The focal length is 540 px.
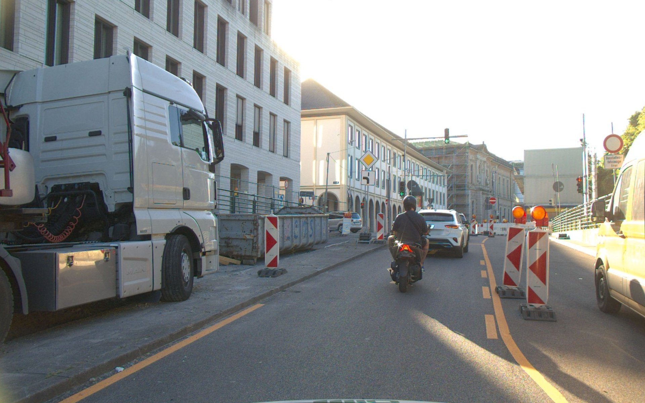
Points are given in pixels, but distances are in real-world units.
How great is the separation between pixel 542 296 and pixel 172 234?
21.0 ft

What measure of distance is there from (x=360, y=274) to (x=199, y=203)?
480 cm

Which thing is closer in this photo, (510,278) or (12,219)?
(12,219)

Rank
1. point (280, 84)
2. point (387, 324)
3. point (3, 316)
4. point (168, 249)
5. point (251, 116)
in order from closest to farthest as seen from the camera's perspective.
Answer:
point (3, 316), point (387, 324), point (168, 249), point (251, 116), point (280, 84)

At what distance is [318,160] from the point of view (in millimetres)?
54338

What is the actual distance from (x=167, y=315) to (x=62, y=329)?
48.5 inches

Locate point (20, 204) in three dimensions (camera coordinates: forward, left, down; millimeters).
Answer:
(6163, 3485, 64)

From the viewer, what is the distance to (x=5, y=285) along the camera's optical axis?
5072mm

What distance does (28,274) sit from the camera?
5611 millimetres

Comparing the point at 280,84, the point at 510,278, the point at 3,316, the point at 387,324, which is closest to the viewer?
the point at 3,316

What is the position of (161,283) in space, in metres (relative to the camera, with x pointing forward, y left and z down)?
(7.52, 2.30, 1.13)

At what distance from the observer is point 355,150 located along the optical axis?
5649 cm

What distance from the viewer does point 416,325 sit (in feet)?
23.2

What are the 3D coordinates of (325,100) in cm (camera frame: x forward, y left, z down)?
(5678, 21, -970)

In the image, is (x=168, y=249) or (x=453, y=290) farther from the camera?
(x=453, y=290)

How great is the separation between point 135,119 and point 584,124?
26.8 m

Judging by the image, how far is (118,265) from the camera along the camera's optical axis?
6.76 m

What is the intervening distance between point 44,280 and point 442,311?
525 cm

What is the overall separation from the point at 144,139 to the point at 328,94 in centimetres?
5380

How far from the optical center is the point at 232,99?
3164cm

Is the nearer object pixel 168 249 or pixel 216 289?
pixel 168 249

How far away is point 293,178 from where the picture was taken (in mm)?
40509

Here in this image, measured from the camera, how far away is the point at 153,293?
7543 millimetres
